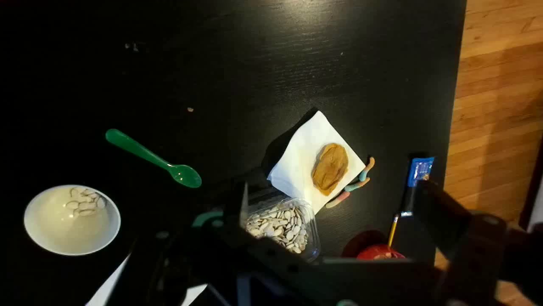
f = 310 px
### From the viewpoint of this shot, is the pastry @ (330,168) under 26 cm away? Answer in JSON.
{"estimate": false}

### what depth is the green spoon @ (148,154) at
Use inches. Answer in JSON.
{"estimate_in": 19.2}

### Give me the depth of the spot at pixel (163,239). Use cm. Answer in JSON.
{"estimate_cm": 10.4}

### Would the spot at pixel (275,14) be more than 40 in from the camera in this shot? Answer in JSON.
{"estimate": false}

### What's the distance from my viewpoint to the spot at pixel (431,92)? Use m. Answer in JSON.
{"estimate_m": 0.586}

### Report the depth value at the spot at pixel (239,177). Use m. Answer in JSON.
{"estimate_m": 0.546}

